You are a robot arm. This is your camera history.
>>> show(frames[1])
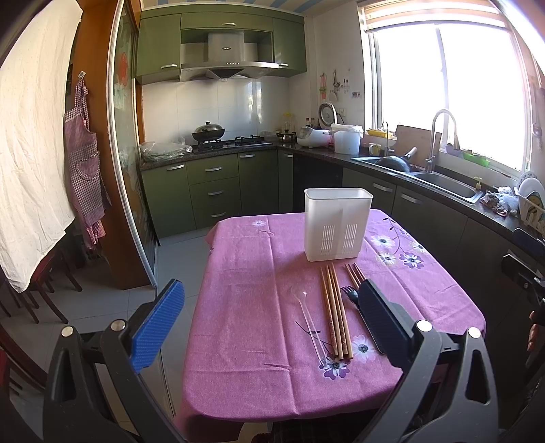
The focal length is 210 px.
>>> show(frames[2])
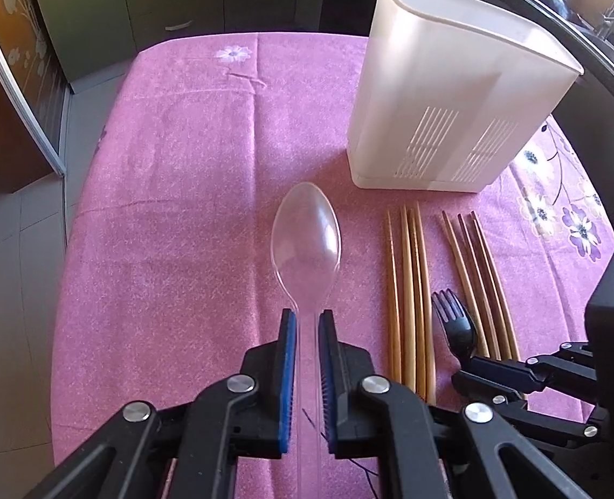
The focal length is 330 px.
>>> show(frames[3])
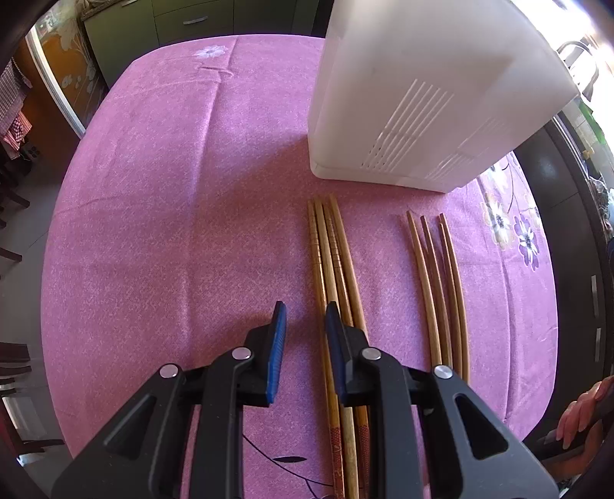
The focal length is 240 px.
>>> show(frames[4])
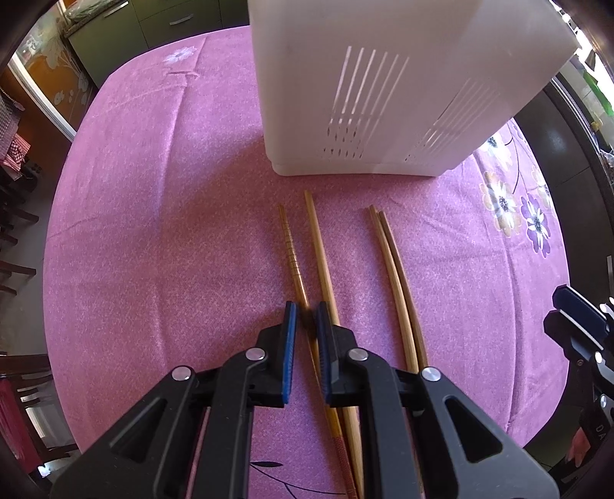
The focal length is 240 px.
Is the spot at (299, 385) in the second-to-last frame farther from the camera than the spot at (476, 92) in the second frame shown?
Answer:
no
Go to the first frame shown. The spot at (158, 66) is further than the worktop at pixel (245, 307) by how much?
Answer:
90.3 centimetres
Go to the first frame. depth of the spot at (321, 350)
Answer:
27.6 centimetres
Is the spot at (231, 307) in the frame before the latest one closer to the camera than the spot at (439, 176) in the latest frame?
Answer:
yes
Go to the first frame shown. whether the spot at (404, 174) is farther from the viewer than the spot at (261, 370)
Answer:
yes
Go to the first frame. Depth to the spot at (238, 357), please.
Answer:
27.0 centimetres
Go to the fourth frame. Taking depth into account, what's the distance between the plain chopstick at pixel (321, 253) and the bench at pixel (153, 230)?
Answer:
11.1 centimetres
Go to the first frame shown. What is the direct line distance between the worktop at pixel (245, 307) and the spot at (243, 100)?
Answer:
235.3 centimetres
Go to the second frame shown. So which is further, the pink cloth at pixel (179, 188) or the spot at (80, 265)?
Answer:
the pink cloth at pixel (179, 188)
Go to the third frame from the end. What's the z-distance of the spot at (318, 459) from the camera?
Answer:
17.8 centimetres
